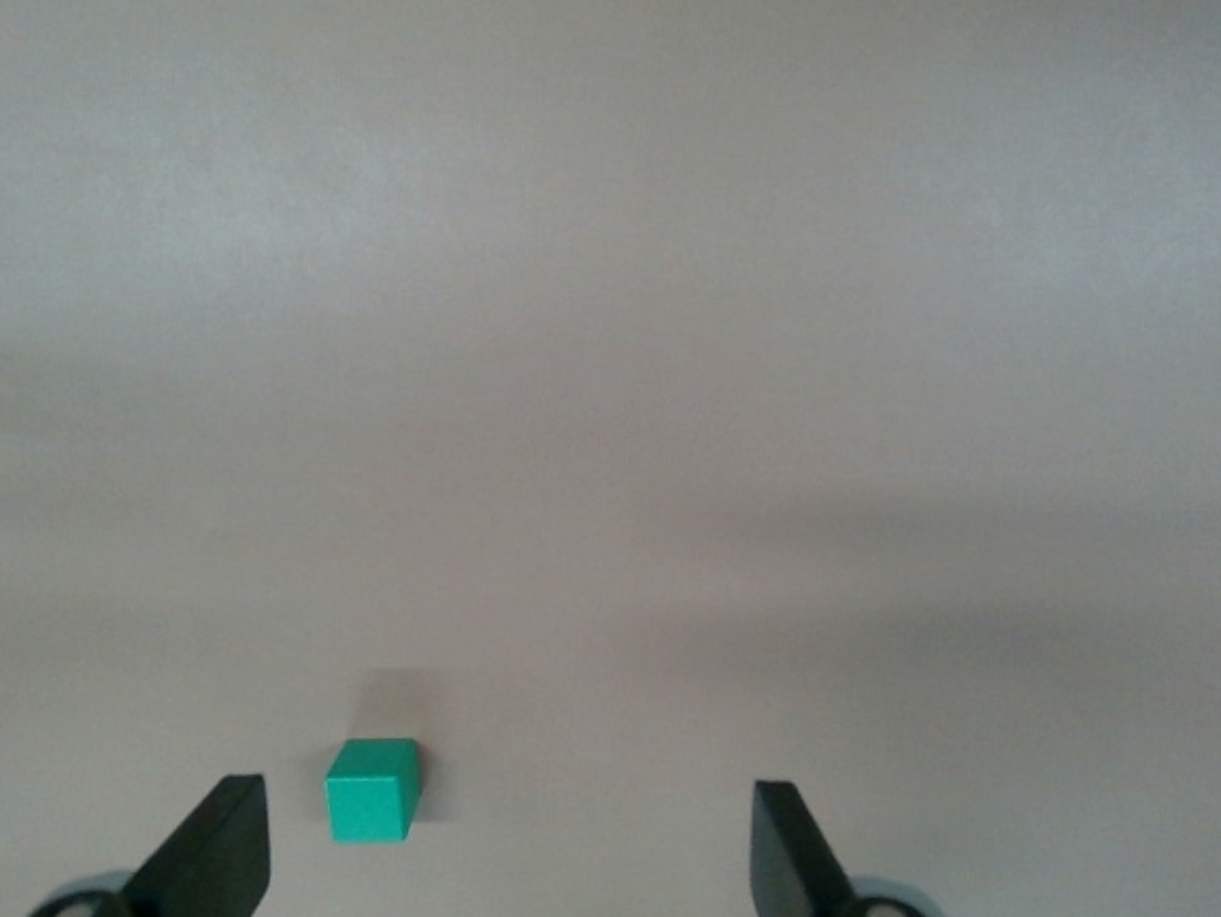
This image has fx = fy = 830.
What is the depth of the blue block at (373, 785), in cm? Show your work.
True span ≈ 6.7 cm
Edges: (373, 739), (373, 841)
Apparent span = 841 - 739 = 102 px
Distance from the camera = focal length · true span / apparent span = 830 · 6.7 / 102 = 54.5 cm
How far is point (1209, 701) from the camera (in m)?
0.558
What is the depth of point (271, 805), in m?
0.590
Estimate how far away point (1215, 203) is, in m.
0.486
